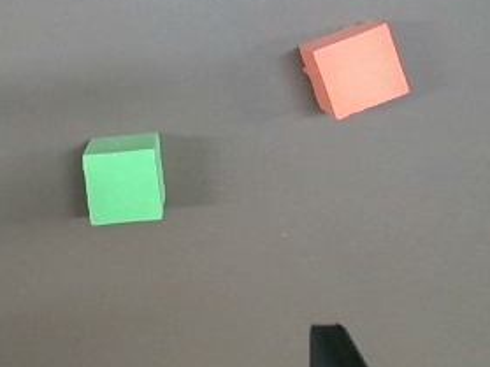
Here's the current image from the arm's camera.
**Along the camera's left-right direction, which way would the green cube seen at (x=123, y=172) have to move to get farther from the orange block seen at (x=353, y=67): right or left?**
Left.

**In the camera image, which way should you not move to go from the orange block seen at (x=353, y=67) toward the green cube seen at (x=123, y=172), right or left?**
Right.

